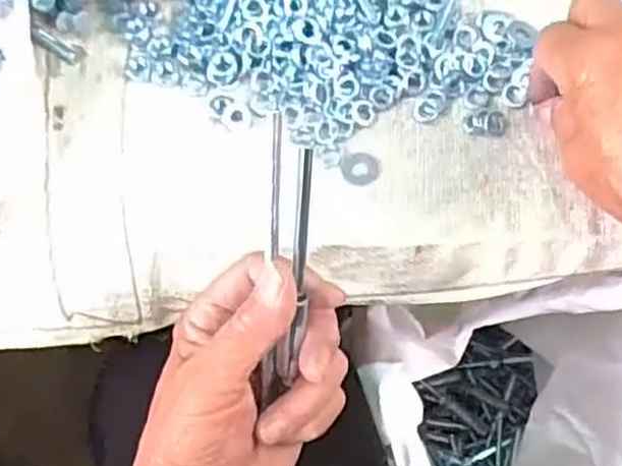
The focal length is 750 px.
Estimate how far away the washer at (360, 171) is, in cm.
38.7
